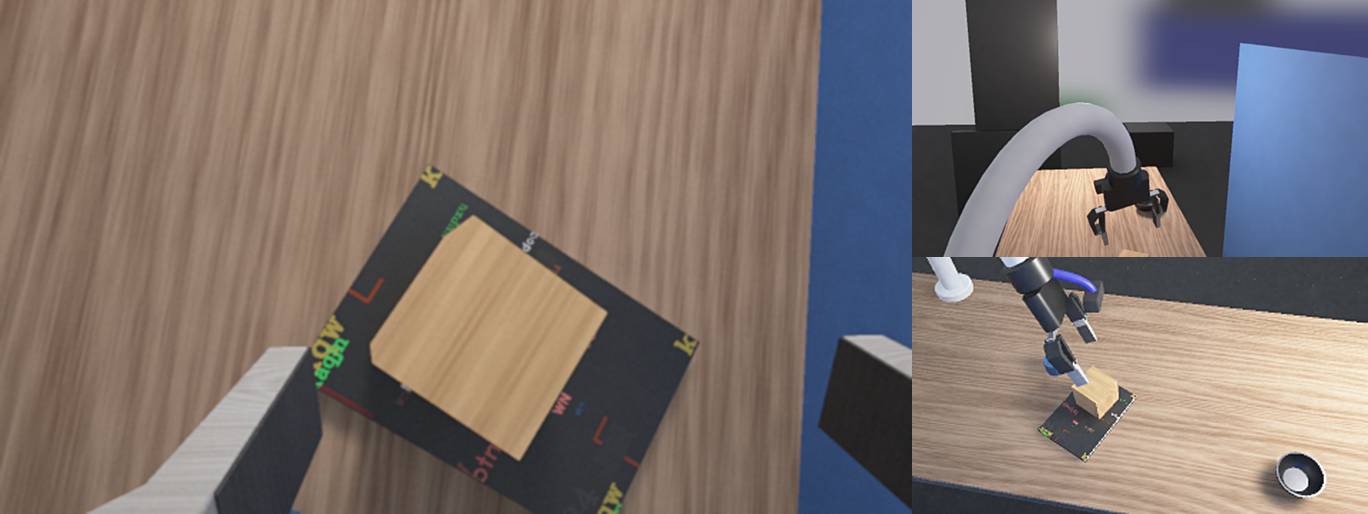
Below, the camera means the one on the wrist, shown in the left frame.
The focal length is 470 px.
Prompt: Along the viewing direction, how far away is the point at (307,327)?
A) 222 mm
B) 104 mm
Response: A

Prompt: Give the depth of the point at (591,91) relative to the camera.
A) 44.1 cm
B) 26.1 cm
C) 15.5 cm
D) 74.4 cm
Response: B

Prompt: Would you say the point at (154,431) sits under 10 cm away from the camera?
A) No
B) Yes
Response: A

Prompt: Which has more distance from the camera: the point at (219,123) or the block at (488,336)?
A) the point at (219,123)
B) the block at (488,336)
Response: A

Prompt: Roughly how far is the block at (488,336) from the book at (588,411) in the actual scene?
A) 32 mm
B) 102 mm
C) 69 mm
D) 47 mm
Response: B

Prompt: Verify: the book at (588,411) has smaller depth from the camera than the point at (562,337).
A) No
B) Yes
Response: A

